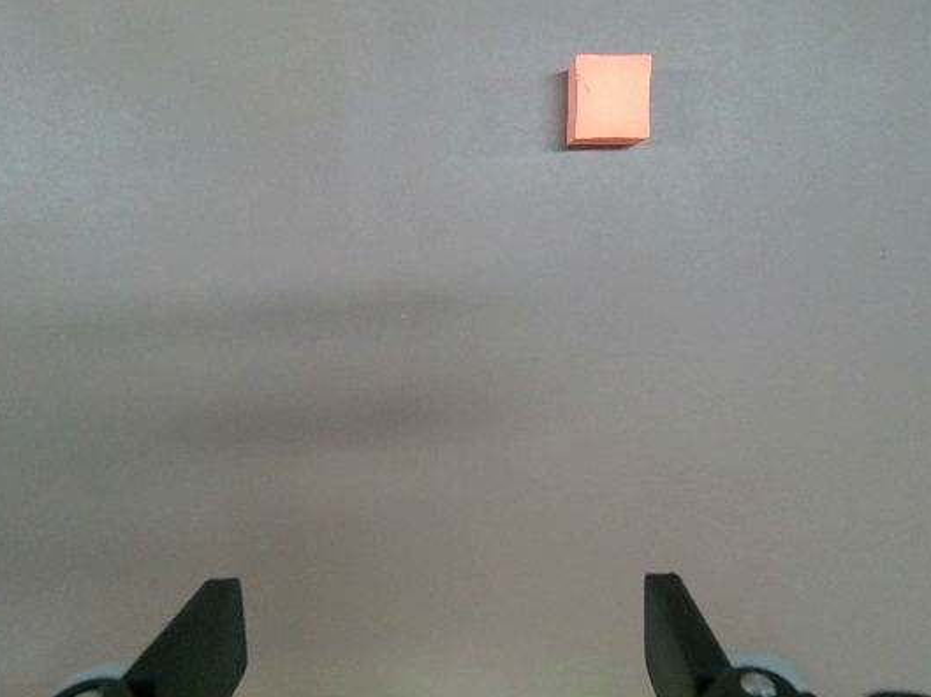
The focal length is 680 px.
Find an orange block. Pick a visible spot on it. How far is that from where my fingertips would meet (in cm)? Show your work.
Where the fingertips would meet: at (445, 585), depth ≈ 16.4 cm
Orange block: at (609, 101), depth ≈ 53.9 cm
Ahead = object depth - fingertip depth = 53.9 - 16.4 = 37.5 cm
Right of the fingertips ≈ 10.6 cm
Down from the fingertips ≈ -24.7 cm
Distance = sqrt(ahead^2 + right^2 + down^2) = sqrt(37.5^2 + 10.6^2 + (-24.7)^2) = 46.1 cm
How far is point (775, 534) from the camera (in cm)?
65.1
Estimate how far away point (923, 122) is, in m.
0.57
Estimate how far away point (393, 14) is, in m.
0.57
